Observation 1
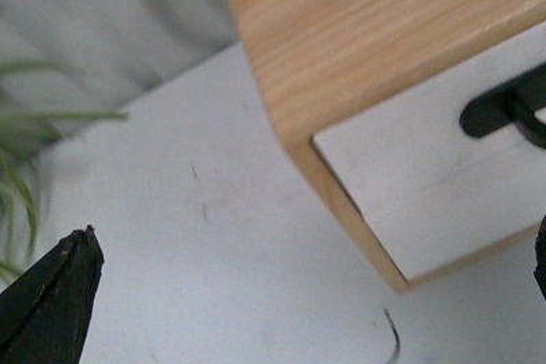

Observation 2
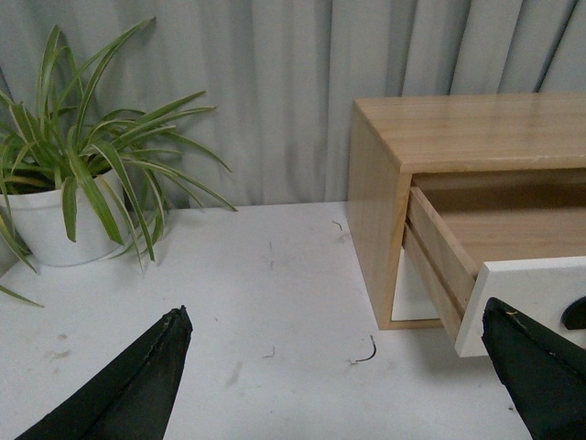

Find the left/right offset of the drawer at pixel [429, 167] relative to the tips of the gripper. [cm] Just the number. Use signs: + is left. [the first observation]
-7.7

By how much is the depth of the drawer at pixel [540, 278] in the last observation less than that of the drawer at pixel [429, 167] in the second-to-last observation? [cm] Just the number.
4.9

